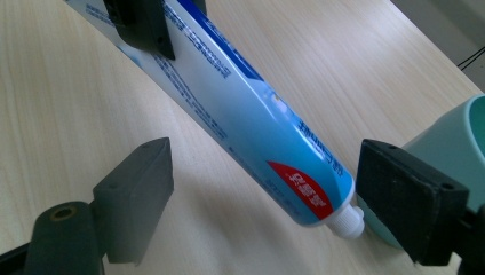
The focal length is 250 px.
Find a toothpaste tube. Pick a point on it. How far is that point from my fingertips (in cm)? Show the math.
Where the fingertips would meet: pixel (261, 156), depth ≈ 11.2 cm
Toothpaste tube: pixel (209, 79), depth ≈ 10.3 cm
Forward = object depth - fingertip depth = 10.3 - 11.2 = -0.9 cm
Right of the fingertips ≈ -2.2 cm
Down from the fingertips ≈ -3.2 cm
Straight-line distance = sqrt(forward^2 + right^2 + down^2) = sqrt((-0.9)^2 + (-2.2)^2 + (-3.2)^2) = 4.0 cm
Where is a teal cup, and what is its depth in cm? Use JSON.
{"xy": [448, 146], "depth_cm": 13.5}
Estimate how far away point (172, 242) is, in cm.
16.1
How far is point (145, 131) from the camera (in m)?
0.19
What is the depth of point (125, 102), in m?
0.20
